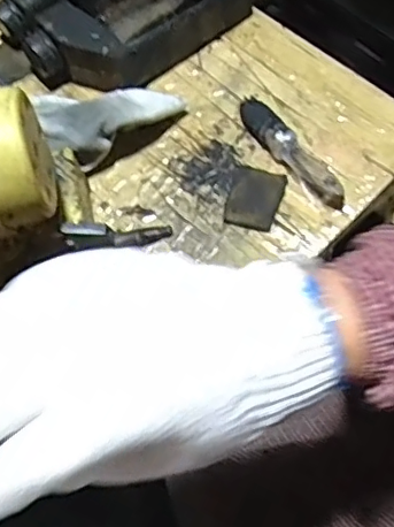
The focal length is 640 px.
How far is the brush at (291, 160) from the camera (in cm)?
59.9
